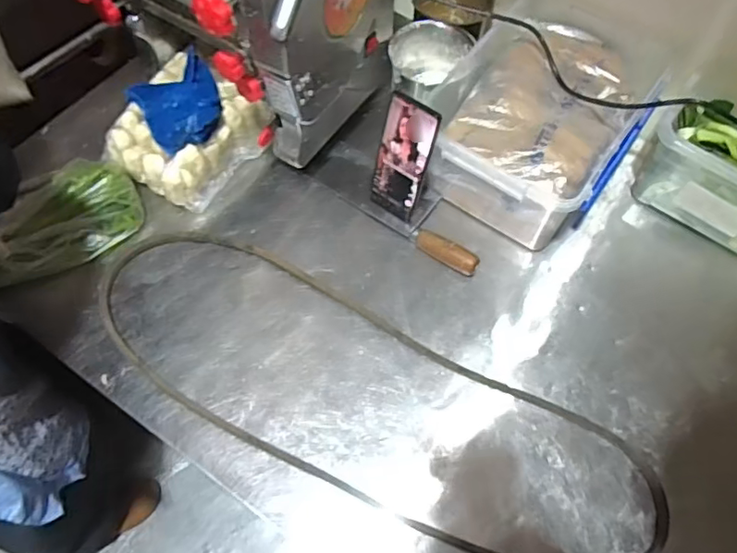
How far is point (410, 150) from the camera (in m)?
0.762
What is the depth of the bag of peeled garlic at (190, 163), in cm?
80.1
